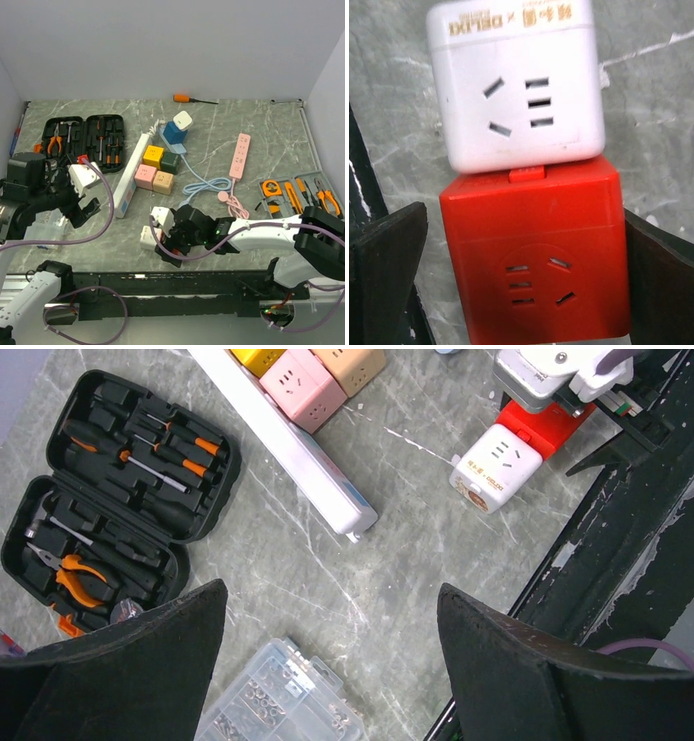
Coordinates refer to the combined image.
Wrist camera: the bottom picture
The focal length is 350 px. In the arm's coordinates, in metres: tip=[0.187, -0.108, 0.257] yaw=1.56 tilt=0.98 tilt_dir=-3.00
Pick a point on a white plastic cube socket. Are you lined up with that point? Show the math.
White plastic cube socket: pixel (495, 469)
Where the gripper would land if lowered vertically: (389, 580)
Offset right in the picture ≈ 0.102 m
Offset up in the picture ≈ 0.102 m
Picture right, in the arm's axes = (cos(yaw), sin(yaw)) = (cos(1.56), sin(1.56)) = (0.011, 1.000)
Picture up, in the arm's axes = (-sin(yaw), cos(yaw)) = (-1.000, 0.011)
Move = offset right × picture right + offset up × picture up = 0.102 × (0.011, 1.000) + 0.102 × (-1.000, 0.011) = (-0.101, 0.103) m
New position = tip + move = (0.187, -0.108) + (-0.101, 0.103) = (0.086, -0.005) m
Distance to move = √((-0.101)² + 0.103²) = 0.144 m
Lined up (within 0.02 m)? 0.144 ≥ 0.02, so no
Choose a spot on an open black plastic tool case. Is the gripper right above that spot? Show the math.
Open black plastic tool case: pixel (177, 517)
Where the gripper would land if lowered vertically: (389, 580)
Offset right in the picture ≈ -0.258 m
Offset up in the picture ≈ 0.072 m
Picture right, in the arm's axes = (cos(yaw), sin(yaw)) = (cos(1.56), sin(1.56)) = (0.011, 1.000)
Picture up, in the arm's axes = (-sin(yaw), cos(yaw)) = (-1.000, 0.011)
Move = offset right × picture right + offset up × picture up = -0.258 × (0.011, 1.000) + 0.072 × (-1.000, 0.011) = (-0.075, -0.257) m
New position = tip + move = (0.187, -0.108) + (-0.075, -0.257) = (0.112, -0.365) m
Distance to move = √((-0.075)² + (-0.257)²) = 0.268 m
Lined up (within 0.02 m)? 0.268 ≥ 0.02, so no
